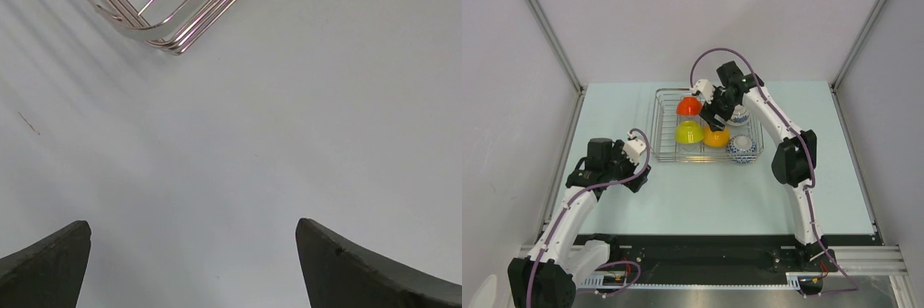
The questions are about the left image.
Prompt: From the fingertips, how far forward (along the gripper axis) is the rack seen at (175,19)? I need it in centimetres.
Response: Close to 18.7 centimetres.

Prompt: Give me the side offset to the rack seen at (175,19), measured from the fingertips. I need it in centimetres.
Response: It's 1.3 centimetres to the left.

